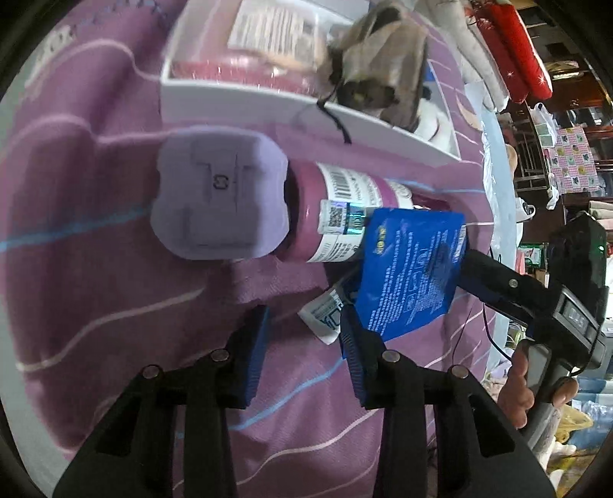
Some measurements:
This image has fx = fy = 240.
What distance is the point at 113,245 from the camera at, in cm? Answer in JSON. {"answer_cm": 8.1}
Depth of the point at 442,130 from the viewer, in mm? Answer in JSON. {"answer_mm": 178}
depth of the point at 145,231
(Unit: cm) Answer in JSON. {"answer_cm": 9.0}
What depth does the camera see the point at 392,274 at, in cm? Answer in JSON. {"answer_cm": 13.1}
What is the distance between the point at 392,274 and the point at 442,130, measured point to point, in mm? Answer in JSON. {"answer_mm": 163}
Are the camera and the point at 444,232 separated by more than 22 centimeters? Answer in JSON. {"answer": false}
